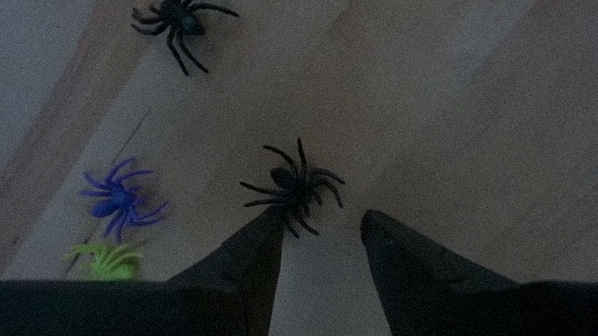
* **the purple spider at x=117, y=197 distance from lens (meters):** 0.109
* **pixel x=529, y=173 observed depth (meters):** 0.098
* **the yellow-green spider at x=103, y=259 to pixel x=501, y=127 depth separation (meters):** 0.021
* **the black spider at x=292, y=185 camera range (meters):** 0.104
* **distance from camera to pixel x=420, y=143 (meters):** 0.098
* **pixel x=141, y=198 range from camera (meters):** 0.110
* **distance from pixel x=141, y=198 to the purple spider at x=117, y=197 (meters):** 0.008
